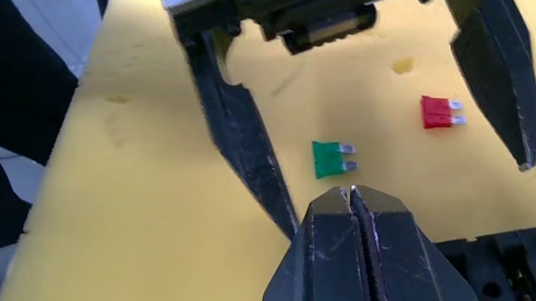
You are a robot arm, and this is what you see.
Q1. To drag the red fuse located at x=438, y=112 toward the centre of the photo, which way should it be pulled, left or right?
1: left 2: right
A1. 1

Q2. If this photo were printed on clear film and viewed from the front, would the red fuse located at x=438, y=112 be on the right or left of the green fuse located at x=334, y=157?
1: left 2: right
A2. 2

